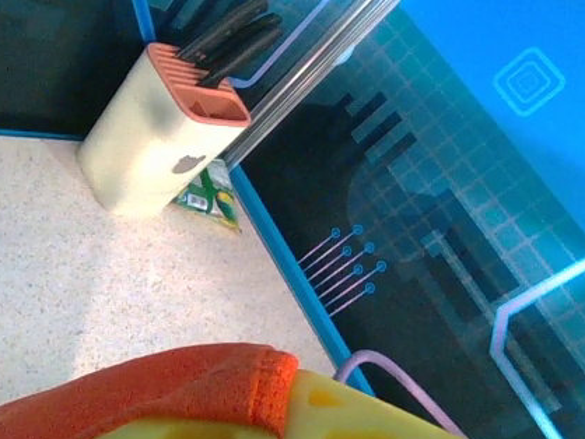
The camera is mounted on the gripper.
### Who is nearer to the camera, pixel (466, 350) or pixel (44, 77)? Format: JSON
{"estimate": "pixel (44, 77)"}

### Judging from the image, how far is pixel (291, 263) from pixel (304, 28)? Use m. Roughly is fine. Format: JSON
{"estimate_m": 0.40}

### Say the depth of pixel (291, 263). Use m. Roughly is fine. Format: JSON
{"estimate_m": 0.97}

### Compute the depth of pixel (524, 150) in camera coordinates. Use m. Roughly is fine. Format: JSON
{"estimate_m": 0.77}

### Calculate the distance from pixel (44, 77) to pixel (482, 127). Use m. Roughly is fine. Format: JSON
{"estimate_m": 0.60}

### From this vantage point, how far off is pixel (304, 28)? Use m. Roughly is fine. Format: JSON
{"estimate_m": 0.86}

